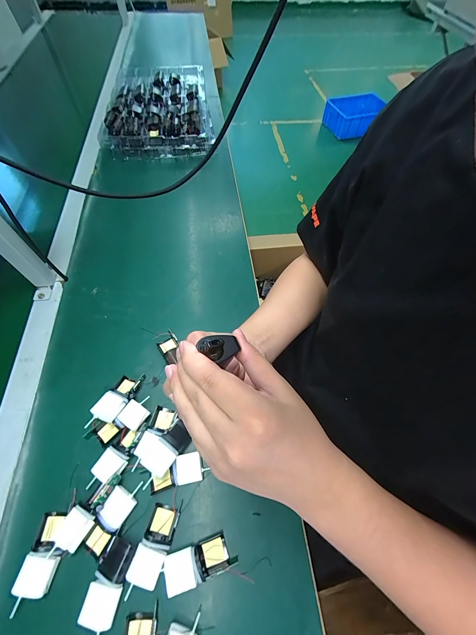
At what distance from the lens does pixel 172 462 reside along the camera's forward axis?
0.36 meters

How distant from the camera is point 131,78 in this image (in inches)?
35.69

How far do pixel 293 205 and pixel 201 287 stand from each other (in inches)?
57.53

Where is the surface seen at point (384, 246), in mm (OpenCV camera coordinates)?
(131, -63, 232)

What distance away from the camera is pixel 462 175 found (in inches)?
7.02

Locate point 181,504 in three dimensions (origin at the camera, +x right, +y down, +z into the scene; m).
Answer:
(-0.078, 0.258, 0.357)

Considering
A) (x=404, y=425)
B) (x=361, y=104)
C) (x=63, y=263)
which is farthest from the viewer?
(x=361, y=104)

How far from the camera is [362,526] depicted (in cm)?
18.8

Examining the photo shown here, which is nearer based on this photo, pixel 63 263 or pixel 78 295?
pixel 78 295

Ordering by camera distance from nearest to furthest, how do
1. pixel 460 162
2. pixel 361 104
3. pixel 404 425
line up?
pixel 460 162, pixel 404 425, pixel 361 104

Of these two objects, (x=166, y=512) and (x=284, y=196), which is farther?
(x=284, y=196)

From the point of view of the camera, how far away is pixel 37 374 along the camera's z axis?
0.44m

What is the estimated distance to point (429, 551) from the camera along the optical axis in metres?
0.19

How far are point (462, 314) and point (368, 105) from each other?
2651 mm

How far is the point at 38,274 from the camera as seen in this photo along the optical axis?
19.55 inches

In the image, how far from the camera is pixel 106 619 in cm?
28.9

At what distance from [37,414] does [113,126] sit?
76.3 cm

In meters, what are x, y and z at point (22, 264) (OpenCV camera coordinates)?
(-0.386, -0.095, 0.465)

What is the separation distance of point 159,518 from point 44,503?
0.16m

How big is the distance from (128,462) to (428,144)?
0.49 meters

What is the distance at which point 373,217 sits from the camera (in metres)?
0.24

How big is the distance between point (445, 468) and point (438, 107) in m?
0.28
